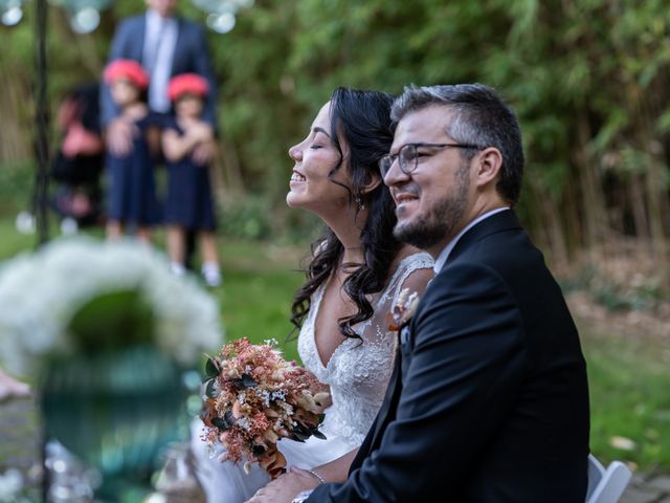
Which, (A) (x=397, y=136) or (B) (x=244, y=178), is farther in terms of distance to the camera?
(B) (x=244, y=178)

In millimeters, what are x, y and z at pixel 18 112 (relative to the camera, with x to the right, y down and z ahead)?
(-4982, -2182, 15078)

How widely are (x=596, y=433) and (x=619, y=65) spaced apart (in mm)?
3230

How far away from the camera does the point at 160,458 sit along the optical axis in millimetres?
1157

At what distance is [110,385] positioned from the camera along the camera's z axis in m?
1.07

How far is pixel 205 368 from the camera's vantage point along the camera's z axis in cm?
217

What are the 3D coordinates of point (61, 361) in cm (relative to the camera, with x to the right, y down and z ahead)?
(-31, 12, 108)

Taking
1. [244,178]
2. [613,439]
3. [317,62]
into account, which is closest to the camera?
[613,439]

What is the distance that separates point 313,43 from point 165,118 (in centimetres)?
210

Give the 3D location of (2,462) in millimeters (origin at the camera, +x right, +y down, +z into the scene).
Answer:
(-1299, 824, 3744)

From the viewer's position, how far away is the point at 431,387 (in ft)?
5.32

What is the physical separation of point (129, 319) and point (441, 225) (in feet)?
2.84

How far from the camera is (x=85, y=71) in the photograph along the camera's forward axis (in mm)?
13977

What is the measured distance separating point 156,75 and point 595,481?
18.5 feet

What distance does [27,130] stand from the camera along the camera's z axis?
50.5 feet

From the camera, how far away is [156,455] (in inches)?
44.9

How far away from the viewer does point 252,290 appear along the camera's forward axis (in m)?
6.96

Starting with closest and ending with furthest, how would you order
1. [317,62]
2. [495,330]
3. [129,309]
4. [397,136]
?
1. [129,309]
2. [495,330]
3. [397,136]
4. [317,62]

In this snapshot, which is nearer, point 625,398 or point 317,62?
point 625,398

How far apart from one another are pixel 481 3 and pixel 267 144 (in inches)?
167

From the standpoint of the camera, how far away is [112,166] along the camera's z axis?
7.07 m

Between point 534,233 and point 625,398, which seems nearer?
point 625,398

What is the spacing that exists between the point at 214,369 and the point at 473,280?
2.48ft
